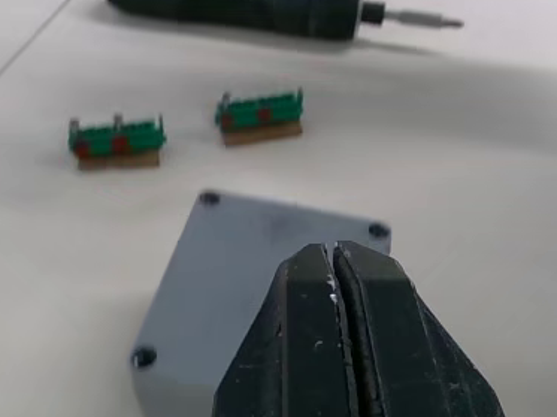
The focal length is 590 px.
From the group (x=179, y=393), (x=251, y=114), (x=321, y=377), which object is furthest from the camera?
(x=251, y=114)

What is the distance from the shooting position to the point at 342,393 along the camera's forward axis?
0.06 metres

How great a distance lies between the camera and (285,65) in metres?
0.38

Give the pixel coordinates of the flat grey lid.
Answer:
(271, 257)

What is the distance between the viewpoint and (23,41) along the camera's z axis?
0.39 meters

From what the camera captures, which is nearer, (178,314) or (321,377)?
(321,377)

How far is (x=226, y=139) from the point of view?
32.6cm

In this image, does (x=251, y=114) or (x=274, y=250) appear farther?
(x=251, y=114)

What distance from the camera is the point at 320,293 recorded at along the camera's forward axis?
7.2 cm

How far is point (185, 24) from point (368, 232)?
26.1 cm

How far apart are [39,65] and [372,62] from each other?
0.698ft

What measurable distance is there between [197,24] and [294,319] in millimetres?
374

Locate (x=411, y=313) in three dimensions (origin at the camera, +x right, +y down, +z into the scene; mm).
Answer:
(16, 12, 70)

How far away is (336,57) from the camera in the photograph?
389mm

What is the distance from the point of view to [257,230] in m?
0.21

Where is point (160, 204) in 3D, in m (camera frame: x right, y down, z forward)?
(-0.059, -0.002, 0.293)

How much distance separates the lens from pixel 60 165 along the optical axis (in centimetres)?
30.9
